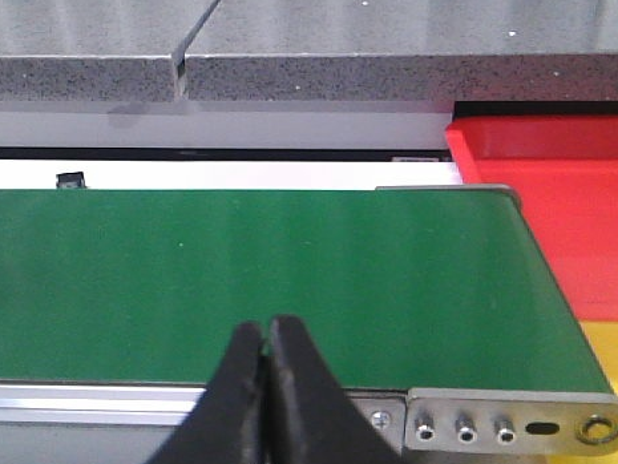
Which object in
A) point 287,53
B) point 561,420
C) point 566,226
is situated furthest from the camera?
point 287,53

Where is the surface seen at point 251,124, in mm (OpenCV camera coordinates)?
(-48, -91, 548)

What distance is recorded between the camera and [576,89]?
0.51 m

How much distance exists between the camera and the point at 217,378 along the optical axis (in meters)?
0.09

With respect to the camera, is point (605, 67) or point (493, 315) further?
point (605, 67)

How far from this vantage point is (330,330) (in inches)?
10.78

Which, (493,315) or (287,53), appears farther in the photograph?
(287,53)

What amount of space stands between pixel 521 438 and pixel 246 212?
17.3 cm

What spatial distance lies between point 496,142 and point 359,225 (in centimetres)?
24.6

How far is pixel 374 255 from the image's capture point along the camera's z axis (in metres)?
0.32

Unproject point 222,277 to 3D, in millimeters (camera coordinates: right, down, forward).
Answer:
(-40, 21, 304)

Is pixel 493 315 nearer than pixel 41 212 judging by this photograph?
Yes

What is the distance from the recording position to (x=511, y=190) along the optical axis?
1.215 feet

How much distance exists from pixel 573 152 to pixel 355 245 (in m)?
0.29

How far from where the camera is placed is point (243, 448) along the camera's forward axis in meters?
0.08

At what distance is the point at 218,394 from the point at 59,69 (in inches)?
18.94

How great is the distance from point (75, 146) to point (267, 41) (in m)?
0.19

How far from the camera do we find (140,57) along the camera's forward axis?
0.50 metres

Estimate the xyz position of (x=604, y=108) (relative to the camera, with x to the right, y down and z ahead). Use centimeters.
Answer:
(23.0, -9.7, 52.8)

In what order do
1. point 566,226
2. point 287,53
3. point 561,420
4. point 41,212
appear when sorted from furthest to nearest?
point 287,53 → point 566,226 → point 41,212 → point 561,420

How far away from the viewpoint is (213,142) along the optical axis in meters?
0.56

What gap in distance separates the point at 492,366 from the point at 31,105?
441 mm

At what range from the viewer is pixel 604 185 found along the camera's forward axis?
0.51 metres
